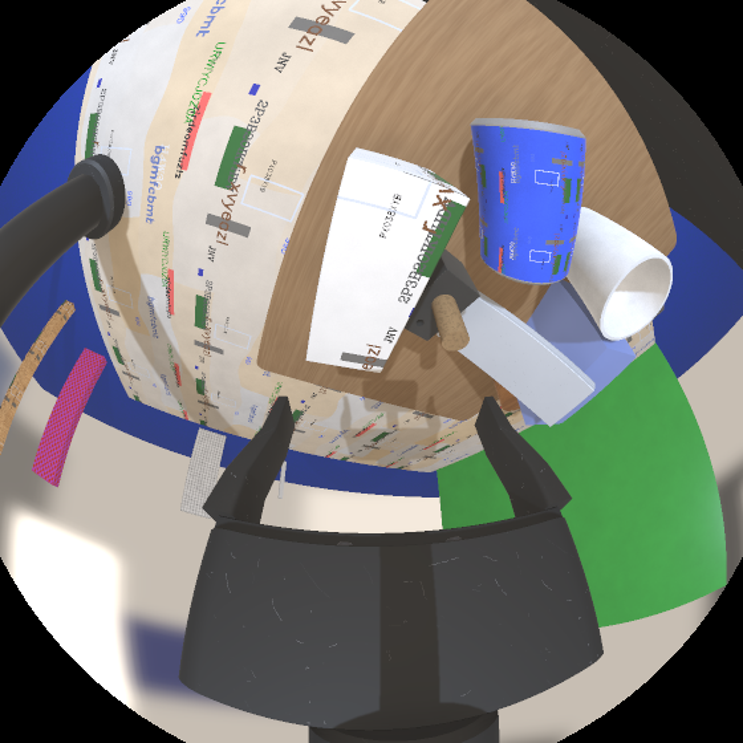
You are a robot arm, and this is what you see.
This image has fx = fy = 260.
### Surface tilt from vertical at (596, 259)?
5°

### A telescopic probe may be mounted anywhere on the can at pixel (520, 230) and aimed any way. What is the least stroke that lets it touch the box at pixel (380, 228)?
0.025 m

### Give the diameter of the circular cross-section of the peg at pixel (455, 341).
0.019 m

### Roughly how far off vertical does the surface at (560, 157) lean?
88°

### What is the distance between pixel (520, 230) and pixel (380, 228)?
0.089 m

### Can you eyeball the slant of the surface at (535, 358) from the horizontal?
45°

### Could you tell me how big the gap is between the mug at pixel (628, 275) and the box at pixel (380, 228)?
0.118 m

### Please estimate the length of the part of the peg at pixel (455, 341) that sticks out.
0.039 m

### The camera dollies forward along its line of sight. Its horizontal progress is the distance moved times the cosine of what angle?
37°

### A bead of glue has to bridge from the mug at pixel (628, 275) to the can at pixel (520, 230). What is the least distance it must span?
0.008 m

